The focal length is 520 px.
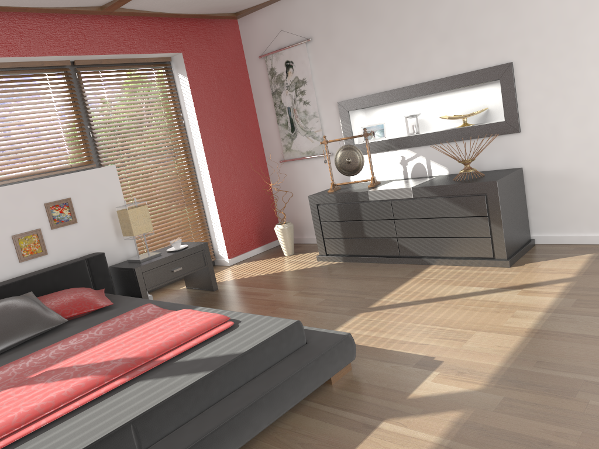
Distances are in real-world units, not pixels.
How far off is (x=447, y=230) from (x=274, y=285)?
144cm

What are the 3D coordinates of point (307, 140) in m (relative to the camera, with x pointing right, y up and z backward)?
(0.08, 0.84, -5.17)

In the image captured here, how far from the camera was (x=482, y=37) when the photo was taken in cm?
384

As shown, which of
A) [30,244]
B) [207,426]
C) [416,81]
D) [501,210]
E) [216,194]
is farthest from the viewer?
[216,194]

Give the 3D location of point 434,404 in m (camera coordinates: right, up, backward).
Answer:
(0.55, -0.73, -2.11)

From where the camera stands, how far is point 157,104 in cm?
486

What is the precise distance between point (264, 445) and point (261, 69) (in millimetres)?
4132

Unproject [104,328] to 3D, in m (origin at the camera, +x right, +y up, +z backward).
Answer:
(-1.06, -0.56, -2.81)

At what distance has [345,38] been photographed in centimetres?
461

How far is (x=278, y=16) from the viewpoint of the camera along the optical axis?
5.04 metres

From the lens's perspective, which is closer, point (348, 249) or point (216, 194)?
point (348, 249)

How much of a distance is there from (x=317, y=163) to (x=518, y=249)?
217cm

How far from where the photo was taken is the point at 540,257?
143 inches

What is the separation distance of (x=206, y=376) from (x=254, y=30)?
413 centimetres

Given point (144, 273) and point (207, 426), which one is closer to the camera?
point (207, 426)

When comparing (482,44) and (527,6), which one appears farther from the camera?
(482,44)

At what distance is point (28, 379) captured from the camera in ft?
7.47

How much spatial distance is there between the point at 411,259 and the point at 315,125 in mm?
1754

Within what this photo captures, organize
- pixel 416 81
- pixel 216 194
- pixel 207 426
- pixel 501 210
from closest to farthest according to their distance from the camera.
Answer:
pixel 207 426
pixel 501 210
pixel 416 81
pixel 216 194

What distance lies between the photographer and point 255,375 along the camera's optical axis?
2.25 meters

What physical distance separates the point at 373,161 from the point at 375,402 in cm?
289

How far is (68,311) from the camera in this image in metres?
3.21

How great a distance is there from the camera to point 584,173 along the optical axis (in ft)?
11.9
